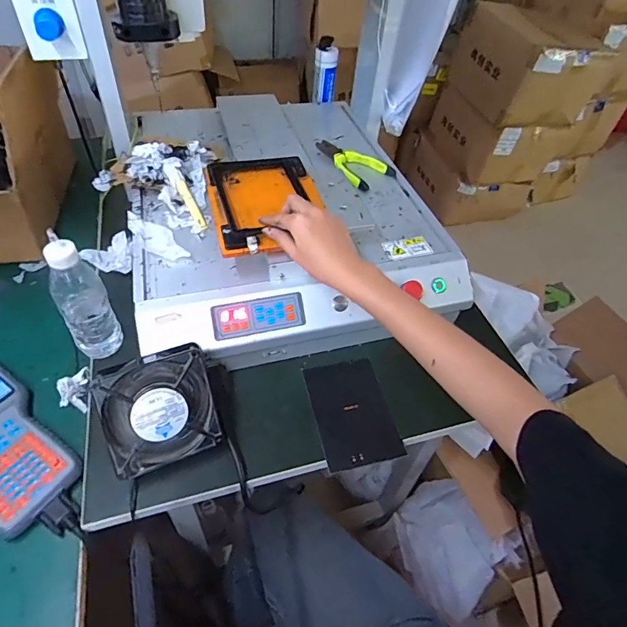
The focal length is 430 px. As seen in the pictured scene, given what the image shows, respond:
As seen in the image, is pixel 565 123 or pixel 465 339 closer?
pixel 465 339

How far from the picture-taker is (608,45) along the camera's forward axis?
1.56m

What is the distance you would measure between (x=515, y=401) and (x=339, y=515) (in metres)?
0.88

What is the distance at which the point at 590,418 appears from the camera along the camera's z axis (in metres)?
1.00

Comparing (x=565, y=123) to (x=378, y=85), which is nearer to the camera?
(x=378, y=85)

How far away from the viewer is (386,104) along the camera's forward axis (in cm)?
79.7

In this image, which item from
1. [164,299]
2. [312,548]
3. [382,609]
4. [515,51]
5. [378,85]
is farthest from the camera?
[515,51]

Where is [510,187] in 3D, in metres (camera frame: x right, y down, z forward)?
(0.901, -0.580, 1.942)

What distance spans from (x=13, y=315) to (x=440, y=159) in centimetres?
191.9

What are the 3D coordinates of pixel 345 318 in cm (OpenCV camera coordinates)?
(4.3, 0.4, 58.1)

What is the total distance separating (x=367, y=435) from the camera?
1.905 feet

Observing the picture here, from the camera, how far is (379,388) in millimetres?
611

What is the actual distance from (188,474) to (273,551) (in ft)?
0.74

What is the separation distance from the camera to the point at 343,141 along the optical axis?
826 millimetres

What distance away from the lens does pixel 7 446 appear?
0.52 meters

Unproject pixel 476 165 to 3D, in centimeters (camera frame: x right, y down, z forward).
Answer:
(72.7, -66.2, 188.5)

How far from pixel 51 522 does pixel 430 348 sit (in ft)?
1.46

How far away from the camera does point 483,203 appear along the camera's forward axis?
1.97m

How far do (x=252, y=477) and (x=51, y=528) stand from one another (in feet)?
0.71

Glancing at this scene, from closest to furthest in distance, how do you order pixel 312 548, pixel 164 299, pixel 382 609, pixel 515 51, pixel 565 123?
pixel 164 299, pixel 382 609, pixel 312 548, pixel 515 51, pixel 565 123

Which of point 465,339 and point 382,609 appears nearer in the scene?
point 465,339

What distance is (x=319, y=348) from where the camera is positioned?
0.65 metres

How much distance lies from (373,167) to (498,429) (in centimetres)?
50.2
